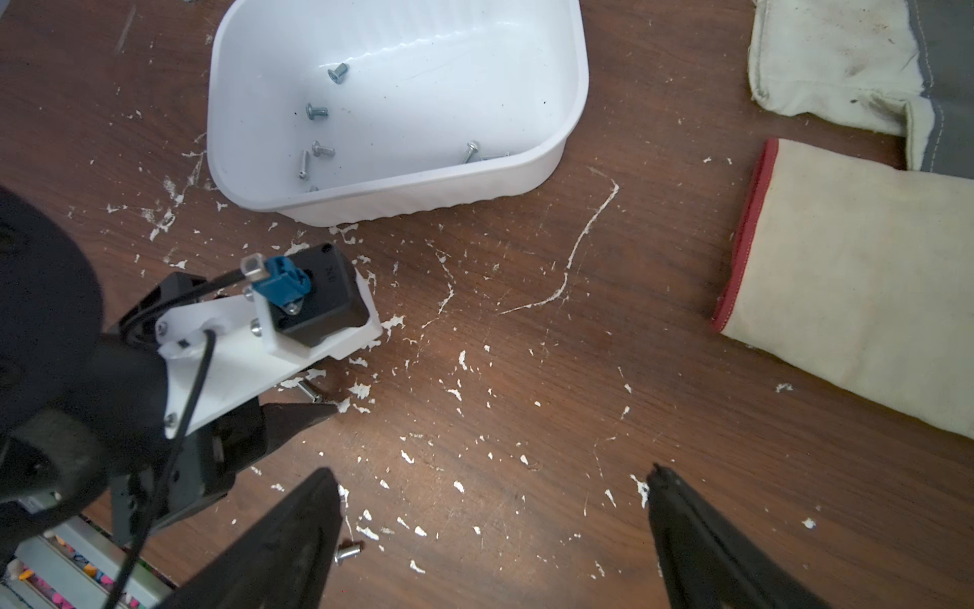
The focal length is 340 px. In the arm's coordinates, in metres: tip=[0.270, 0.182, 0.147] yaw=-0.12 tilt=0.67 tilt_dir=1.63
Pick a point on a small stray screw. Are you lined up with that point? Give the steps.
Small stray screw: pixel (347, 553)
Where the gripper would land if lowered vertically: (519, 418)
Error right in the image: about -0.117 m
Error up in the image: about -0.086 m
Image right, in the arm's axes = (cos(yaw), sin(yaw)) = (cos(-0.12), sin(-0.12)) = (0.993, -0.120)
Image up, in the arm's axes = (-sin(yaw), cos(yaw)) = (0.120, 0.993)
Move = error right * image right + error up * image up = -0.117 * (0.993, -0.120) + (-0.086) * (0.120, 0.993) = (-0.127, -0.071) m
Goal = tip + move = (0.270, 0.182) + (-0.127, -0.071) = (0.143, 0.111) m
Distance to move = sqrt((-0.127)^2 + (-0.071)^2) = 0.145 m
Lined up (within 0.02 m)? 0.145 >= 0.02, so no
